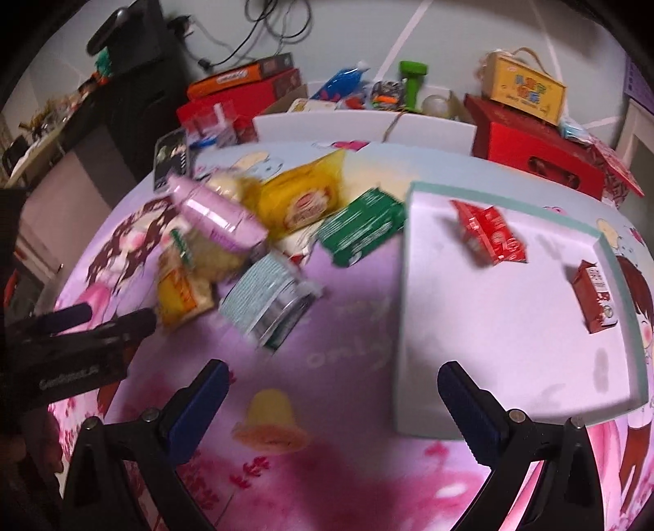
<question>Let me know the depth of pixel (271, 362). [centimeters] Digits only.</question>
<answer>18.1</answer>
<question>Compute the depth of pixel (318, 380) in camera coordinates. [centimeters] Digits only.</question>
<answer>17.0</answer>
<question>Work out how far pixel (369, 419) is from the camera's viewpoint. [centimeters] Digits only.</question>
<answer>15.2</answer>
